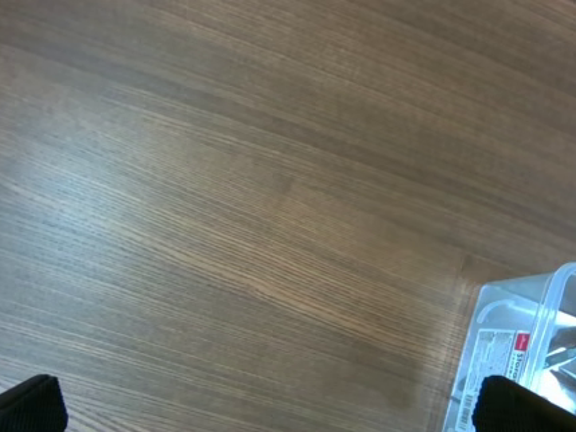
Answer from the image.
### Determine whether the container seen at (533,310) is within 150 mm of the end-effector fingertips.
No.

### Along the gripper's pointing direction, would the label seen at (501,348) lie beyond a 70 mm advance?
Yes.

### how far left-right is the label seen at (501,348) relative to the hand
In millimeters, please. Roughly is fine. Tell me briefly.
Approximately 161 mm to the right.

